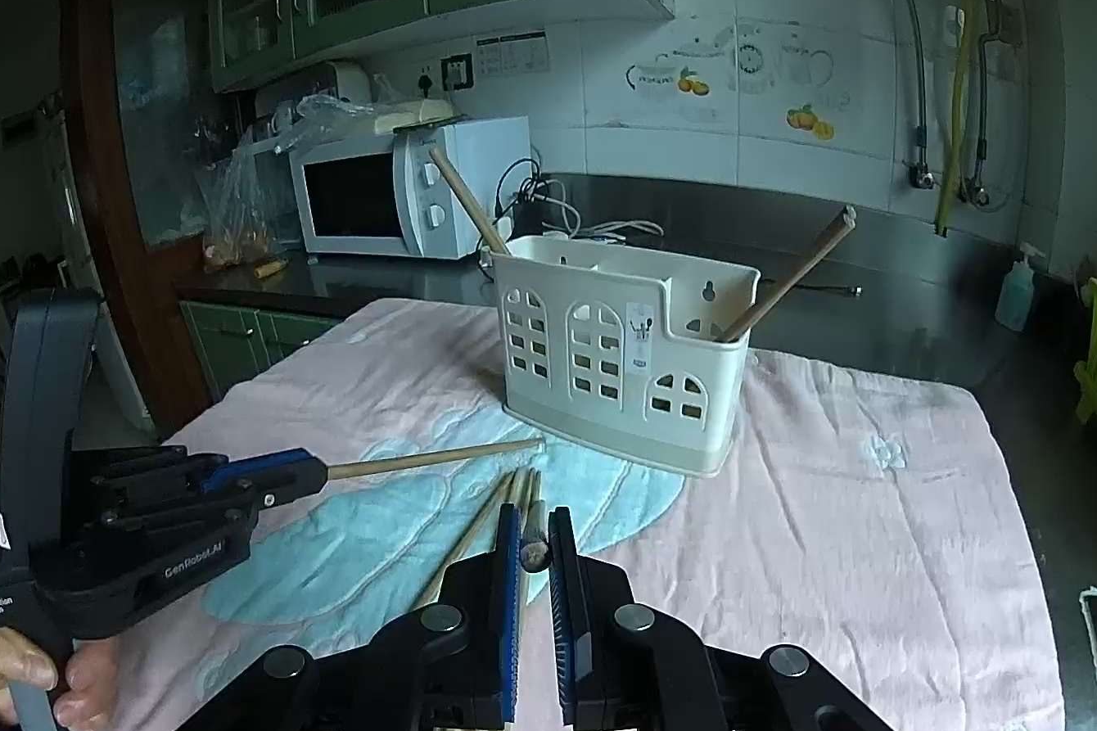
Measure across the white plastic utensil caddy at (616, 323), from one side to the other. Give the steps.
Physical span ~ 15.6 cm
Opposite edges: (595, 448), (630, 247)
Span in pixels = sqrt((630 - 595)**2 + (448 - 247)**2) = 204 px
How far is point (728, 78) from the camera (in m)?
0.790
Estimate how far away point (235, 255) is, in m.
1.049
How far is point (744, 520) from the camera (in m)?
0.310
